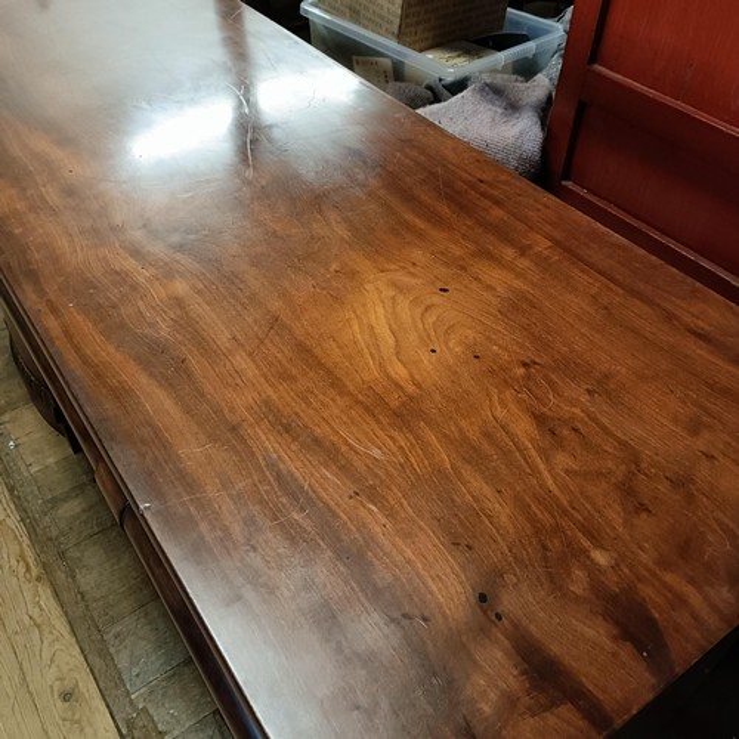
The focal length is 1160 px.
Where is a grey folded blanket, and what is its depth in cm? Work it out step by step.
Position in the image: (498, 118)
Endpoints: (420, 108), (543, 130)
Span in pixels = √((543 - 420)² + (130 - 108)²) = 125 px
True span ≈ 27.0 cm
Depth = focal length × true span / span in pixels = 1160 × 27.0 / 125 = 250.6 cm
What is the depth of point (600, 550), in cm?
152.3
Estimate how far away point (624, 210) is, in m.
2.378
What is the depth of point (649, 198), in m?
2.313
